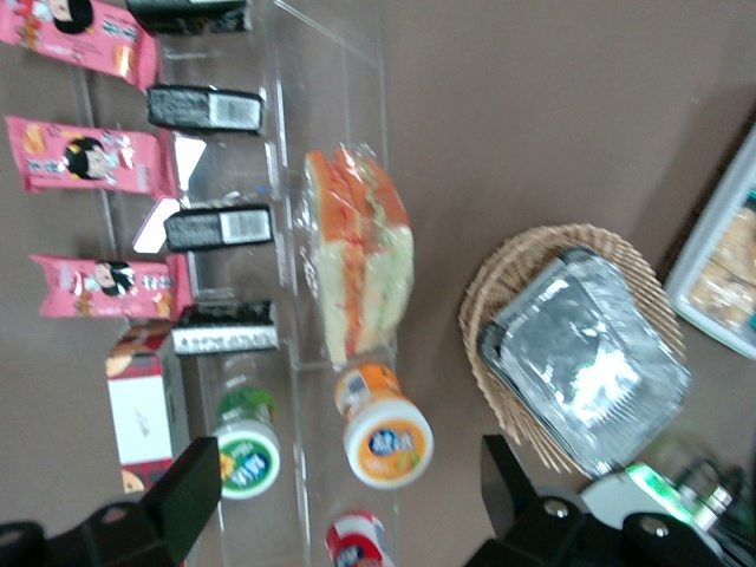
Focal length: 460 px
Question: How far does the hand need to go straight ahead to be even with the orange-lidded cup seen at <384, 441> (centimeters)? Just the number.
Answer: 11.7

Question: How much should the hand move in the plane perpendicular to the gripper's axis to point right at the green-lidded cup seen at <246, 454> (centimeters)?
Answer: left: 8.9, then down: 9.0

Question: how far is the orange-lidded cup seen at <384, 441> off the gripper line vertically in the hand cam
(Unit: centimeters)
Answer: down: 5.8

